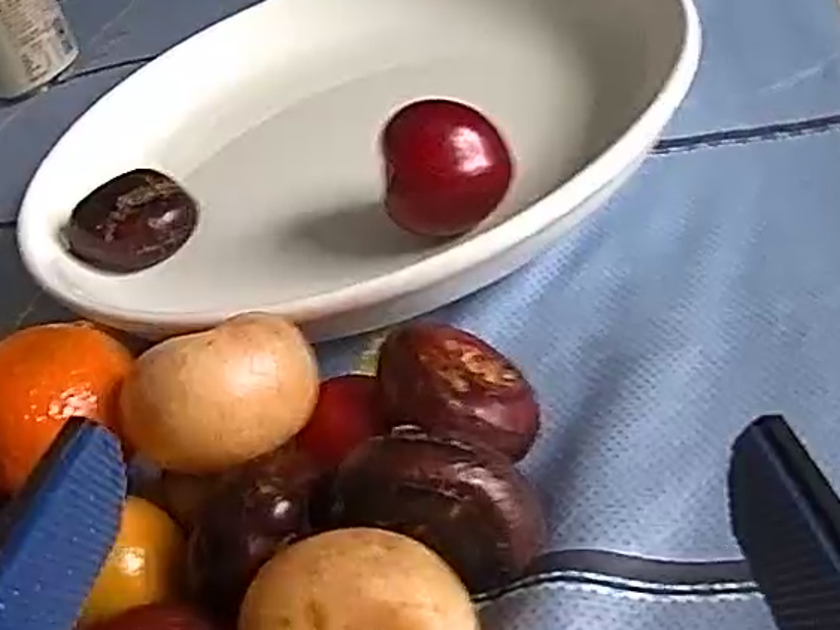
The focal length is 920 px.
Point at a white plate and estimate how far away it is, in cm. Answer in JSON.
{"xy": [573, 47], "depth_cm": 36.0}
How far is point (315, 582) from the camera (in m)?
0.155
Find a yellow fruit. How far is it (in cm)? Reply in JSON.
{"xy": [142, 566], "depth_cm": 18.5}
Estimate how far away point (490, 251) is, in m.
0.226
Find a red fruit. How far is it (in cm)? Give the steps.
Position in the image: (449, 161)
Edge pixels: (384, 167), (512, 167)
Span in the image = 512 - 384 = 128 px
Actual span ~ 3.7 cm
Depth = focal length * actual span / span in the image = 920 * 3.7 / 128 = 26.6 cm
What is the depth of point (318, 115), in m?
0.386
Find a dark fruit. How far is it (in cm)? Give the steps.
Position in the image: (440, 378)
Edge pixels: (378, 359), (538, 412)
Span in the image = sqrt((538 - 378)**2 + (412 - 359)**2) = 169 px
Actual span ~ 3.9 cm
Depth = focal length * actual span / span in the image = 920 * 3.9 / 169 = 21.2 cm
